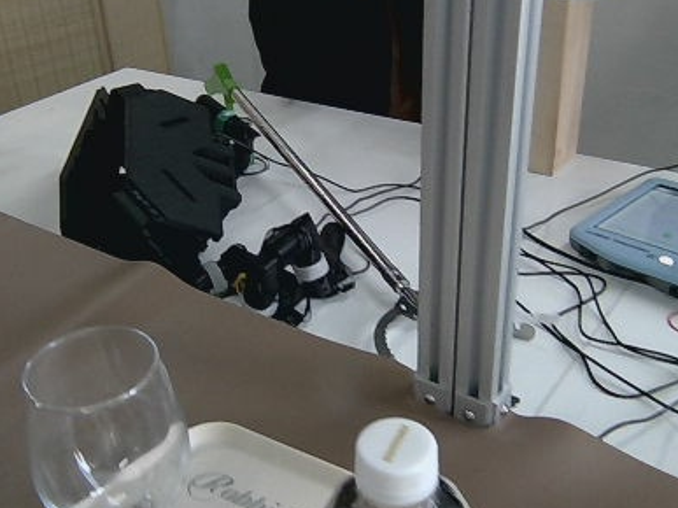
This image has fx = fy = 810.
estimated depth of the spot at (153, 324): 734 millimetres.
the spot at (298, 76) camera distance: 1581 millimetres.
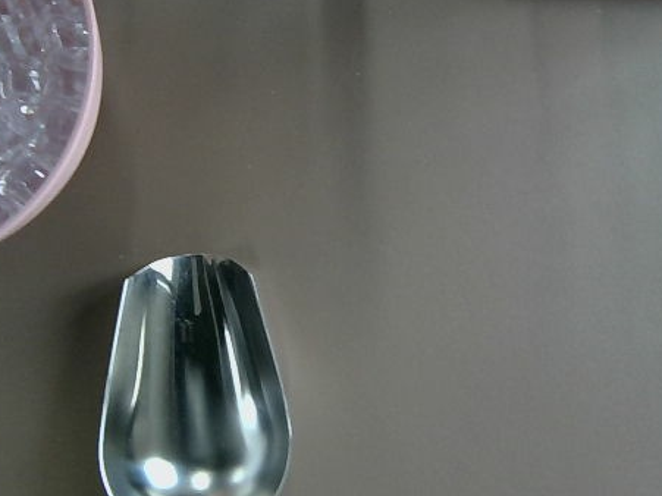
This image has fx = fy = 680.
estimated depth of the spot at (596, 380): 397 millimetres.
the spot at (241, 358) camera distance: 363 millimetres.
